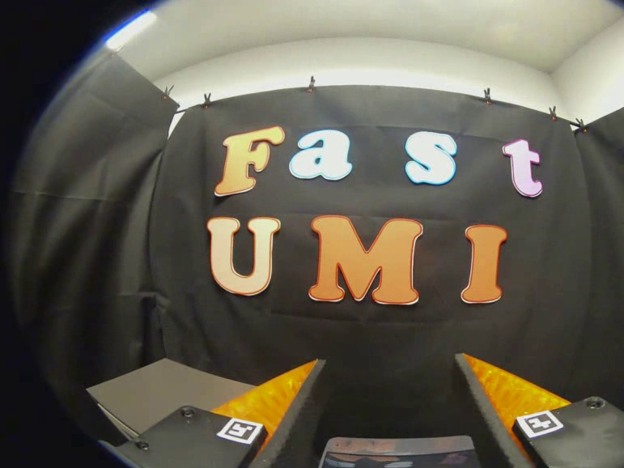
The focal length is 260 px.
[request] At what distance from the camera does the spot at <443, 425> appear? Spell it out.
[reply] Six hundred sixty-five millimetres
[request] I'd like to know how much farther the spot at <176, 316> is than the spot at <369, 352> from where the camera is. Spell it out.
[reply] One hundred seventy-three millimetres
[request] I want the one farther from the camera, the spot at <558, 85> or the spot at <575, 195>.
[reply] The spot at <558, 85>
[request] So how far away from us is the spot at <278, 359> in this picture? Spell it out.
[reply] Eight hundred fifty-seven millimetres
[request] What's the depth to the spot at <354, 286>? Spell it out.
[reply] Eight hundred seventeen millimetres
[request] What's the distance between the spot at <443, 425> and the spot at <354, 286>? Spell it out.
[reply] Seven hundred eighty-six millimetres
